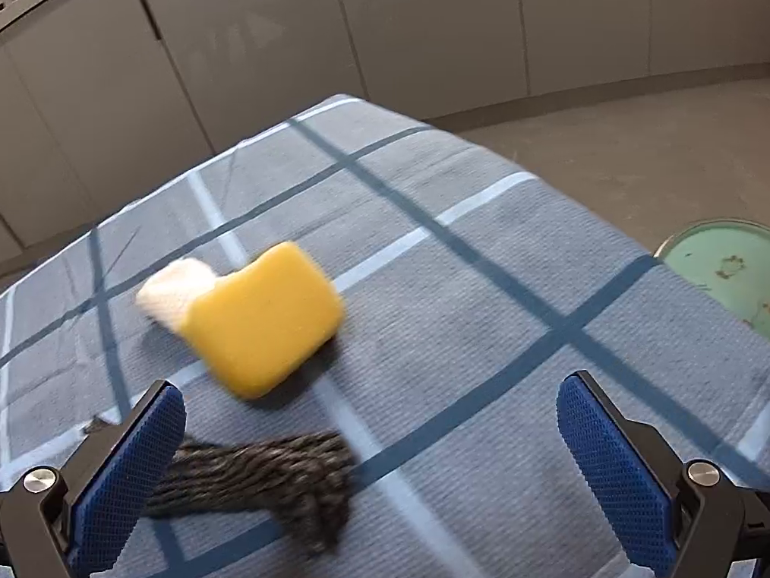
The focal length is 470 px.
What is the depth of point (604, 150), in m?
1.076
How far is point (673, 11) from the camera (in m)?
0.998
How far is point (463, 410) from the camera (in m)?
0.194
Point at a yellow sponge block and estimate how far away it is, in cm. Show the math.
Location: (268, 314)
Endpoints: (227, 275), (301, 363)
Apparent span = √((301 - 227)² + (363 - 275)²) = 115 px
Physical span ≈ 5.4 cm
Distance = focal length × physical span / apparent span = 470 × 5.4 / 115 = 22.1 cm
